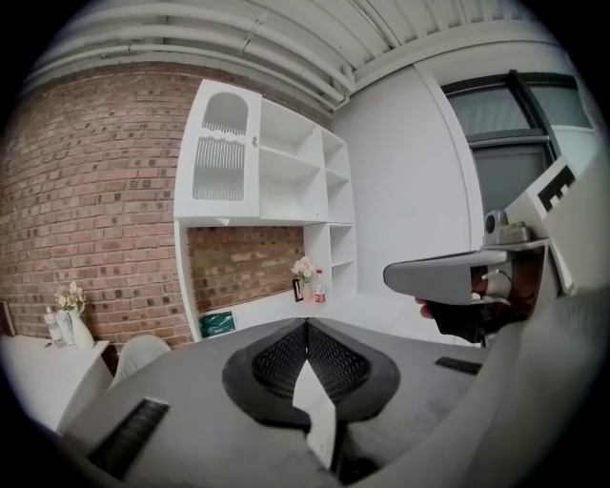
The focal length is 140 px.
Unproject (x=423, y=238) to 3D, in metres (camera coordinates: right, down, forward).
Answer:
(0.865, -0.031, 0.868)

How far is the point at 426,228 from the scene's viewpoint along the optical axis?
2.783 ft

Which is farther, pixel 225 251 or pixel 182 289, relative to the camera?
pixel 225 251

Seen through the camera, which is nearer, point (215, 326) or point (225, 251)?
point (215, 326)

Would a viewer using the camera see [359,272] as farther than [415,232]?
Yes

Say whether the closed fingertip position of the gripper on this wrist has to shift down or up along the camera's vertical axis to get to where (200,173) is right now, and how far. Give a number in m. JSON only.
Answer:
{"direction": "up", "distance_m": 0.296}

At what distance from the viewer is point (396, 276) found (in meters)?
0.113

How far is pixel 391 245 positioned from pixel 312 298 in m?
0.757

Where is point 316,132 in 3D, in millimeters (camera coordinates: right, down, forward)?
(83, -741, 815)

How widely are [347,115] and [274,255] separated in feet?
5.510

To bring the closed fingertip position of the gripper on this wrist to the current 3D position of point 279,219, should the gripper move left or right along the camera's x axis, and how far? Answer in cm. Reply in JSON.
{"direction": "left", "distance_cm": 12.2}

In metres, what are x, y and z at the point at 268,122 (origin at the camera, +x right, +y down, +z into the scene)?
(-0.220, -0.736, 0.709)

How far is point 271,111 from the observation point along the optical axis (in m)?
0.627

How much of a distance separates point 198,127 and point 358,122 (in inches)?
58.08

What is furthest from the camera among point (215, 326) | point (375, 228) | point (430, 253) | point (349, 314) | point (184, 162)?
point (375, 228)

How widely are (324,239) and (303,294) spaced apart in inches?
15.76

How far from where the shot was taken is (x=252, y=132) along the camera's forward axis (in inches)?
20.33

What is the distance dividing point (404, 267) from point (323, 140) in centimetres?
113.6

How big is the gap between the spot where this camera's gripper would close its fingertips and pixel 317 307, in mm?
807

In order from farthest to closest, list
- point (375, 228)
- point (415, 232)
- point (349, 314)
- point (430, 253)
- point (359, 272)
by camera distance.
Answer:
point (359, 272)
point (375, 228)
point (415, 232)
point (430, 253)
point (349, 314)

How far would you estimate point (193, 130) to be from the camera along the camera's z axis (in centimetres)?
37.1

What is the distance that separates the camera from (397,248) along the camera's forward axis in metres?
1.020

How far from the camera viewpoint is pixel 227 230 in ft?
2.500

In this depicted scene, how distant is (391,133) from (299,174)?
93.1cm

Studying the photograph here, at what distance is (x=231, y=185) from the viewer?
48.6 cm

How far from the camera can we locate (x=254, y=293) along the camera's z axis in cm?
85.6

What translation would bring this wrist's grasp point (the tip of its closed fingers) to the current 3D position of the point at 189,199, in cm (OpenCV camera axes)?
(-39.0, -19.7, 28.1)
